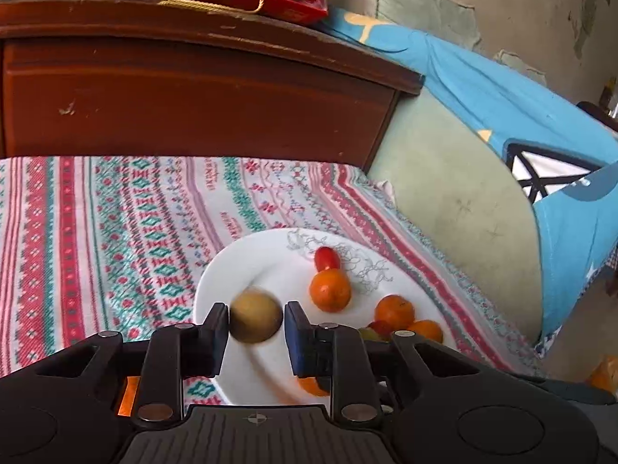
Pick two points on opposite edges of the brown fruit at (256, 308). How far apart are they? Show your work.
True size: about 2.5 cm
Edge pixels: (256, 288), (256, 343)
Size in the image = 343 - 288 = 55 px
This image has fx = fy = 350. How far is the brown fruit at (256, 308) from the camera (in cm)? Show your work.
Depth = focal length * true size / size in the image = 350 * 2.5 / 55 = 15.9 cm
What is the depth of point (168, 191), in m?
0.31
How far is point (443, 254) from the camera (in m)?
0.35
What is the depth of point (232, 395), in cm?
16.7
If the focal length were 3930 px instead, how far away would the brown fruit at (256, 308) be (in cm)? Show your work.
Depth = focal length * true size / size in the image = 3930 * 2.5 / 55 = 178.6 cm
